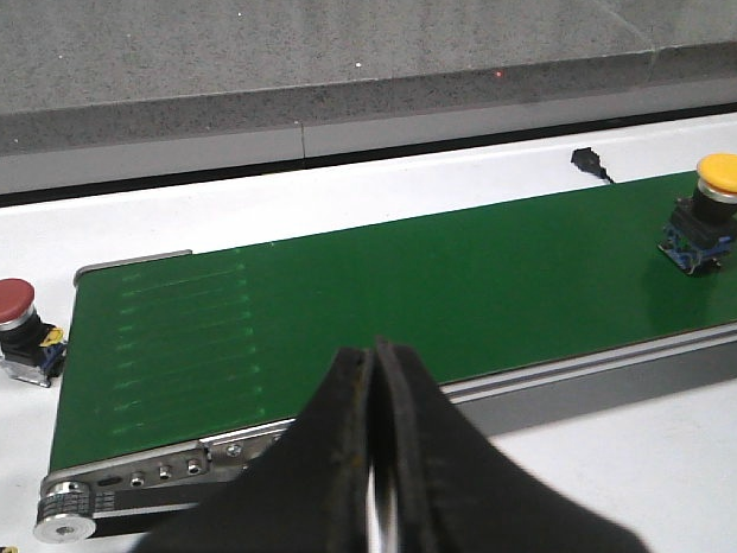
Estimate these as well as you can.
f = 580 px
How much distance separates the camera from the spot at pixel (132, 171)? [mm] roughly 573 millimeters
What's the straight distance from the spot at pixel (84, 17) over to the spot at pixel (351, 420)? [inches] roughly 28.2 inches
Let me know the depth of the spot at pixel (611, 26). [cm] roughly 63.0 centimeters
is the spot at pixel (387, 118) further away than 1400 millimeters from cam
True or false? false
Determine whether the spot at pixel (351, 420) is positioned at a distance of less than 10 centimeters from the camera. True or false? true
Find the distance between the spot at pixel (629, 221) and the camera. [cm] roughly 43.7 centimeters
